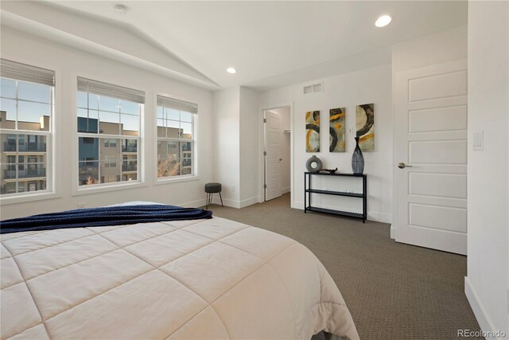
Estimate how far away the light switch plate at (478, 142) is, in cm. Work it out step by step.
Edges: (477, 131), (477, 150)
Physical size ≈ 12.7 cm
Size in the image = 150 - 131 = 19 px
Focal length ≈ 220 px
Depth = focal length * physical size / size in the image = 220 * 12.7 / 19 = 147.1 cm
